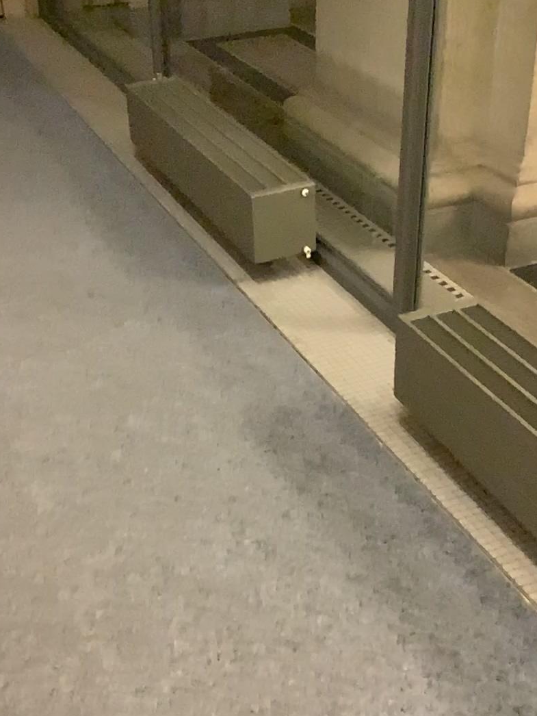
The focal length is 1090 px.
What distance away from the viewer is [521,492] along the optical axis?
2.10 meters

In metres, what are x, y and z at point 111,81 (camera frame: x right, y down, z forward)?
(-0.71, -1.25, 4.89)

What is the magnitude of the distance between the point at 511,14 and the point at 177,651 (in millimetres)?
2138

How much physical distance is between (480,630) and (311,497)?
1.60 feet

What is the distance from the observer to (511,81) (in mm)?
3231

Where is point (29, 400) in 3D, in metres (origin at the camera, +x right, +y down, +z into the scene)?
(-0.58, 0.10, 2.63)

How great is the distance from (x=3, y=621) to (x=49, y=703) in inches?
9.0

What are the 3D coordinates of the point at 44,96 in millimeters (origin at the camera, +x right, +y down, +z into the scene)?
(-984, -1144, 4747)

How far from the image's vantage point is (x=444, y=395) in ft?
7.63

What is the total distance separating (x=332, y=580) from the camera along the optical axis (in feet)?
6.78

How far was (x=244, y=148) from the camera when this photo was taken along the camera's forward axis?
3.35 m

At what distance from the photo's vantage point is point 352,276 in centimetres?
303

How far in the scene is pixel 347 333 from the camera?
2.91 meters

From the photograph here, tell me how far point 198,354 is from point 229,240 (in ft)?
1.98

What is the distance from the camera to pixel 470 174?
337cm

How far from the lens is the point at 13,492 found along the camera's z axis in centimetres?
232
